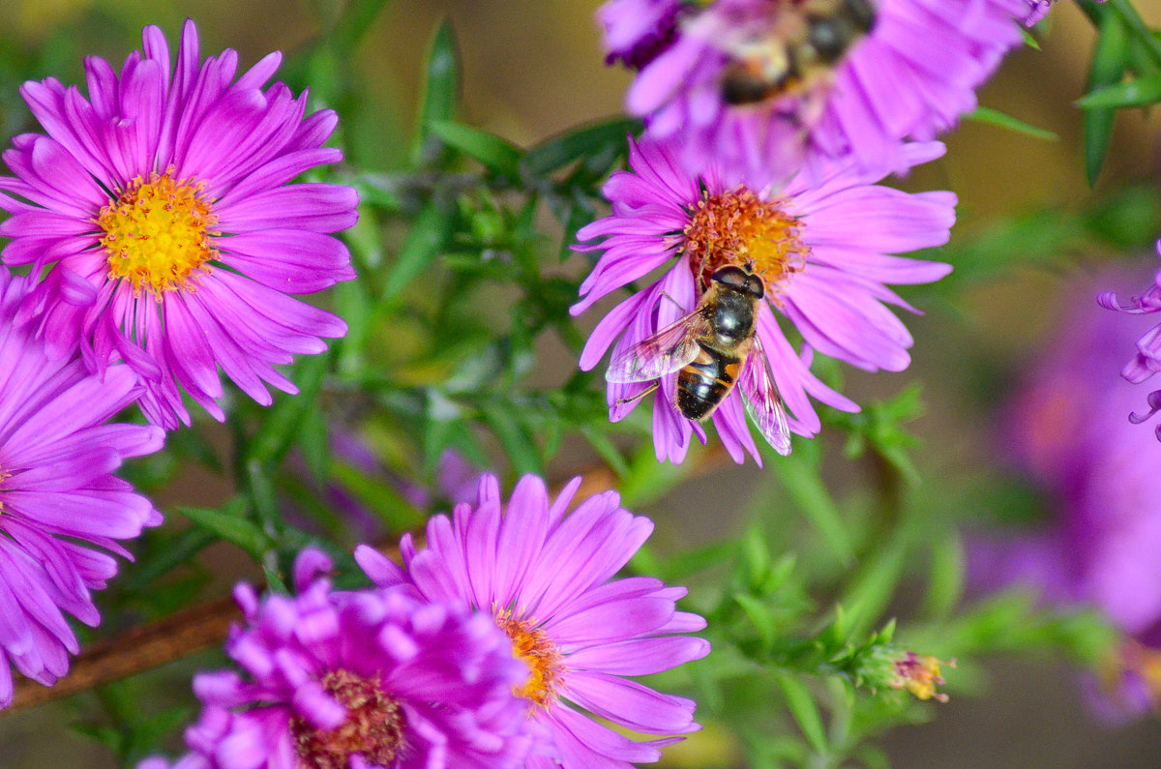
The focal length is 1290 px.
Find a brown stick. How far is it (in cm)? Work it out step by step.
Location: (134, 652)
Edge pixels: (0, 712), (237, 610)
Span in the image = √((237 - 0)² + (712 - 610)²) = 258 px
Real span ≈ 2.2 cm
Distance from the camera = focal length × real span / span in the image = 1290 × 2.2 / 258 = 11.0 cm
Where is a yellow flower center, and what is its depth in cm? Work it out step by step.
Location: (744, 238)
Edge pixels: (686, 225), (809, 253)
Span in the image = √((809 - 686)² + (253 - 225)²) = 126 px
Real span ≈ 1.1 cm
Distance from the camera = focal length × real span / span in the image = 1290 × 1.1 / 126 = 11.3 cm
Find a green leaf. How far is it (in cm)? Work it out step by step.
Location: (1102, 79)
Edge pixels: (1089, 185), (1116, 14)
Span in the image = √((1116 - 1089)² + (185 - 14)²) = 173 px
Real span ≈ 1.6 cm
Distance from the camera = focal length × real span / span in the image = 1290 × 1.6 / 173 = 11.9 cm
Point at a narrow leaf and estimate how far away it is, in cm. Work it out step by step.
Location: (437, 91)
Edge pixels: (425, 162), (448, 22)
Span in the image = √((448 - 425)² + (162 - 22)²) = 142 px
Real span ≈ 1.4 cm
Distance from the camera = focal length × real span / span in the image = 1290 × 1.4 / 142 = 12.7 cm
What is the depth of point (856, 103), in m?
0.091
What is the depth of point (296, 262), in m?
0.105
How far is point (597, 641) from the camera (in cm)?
10.6
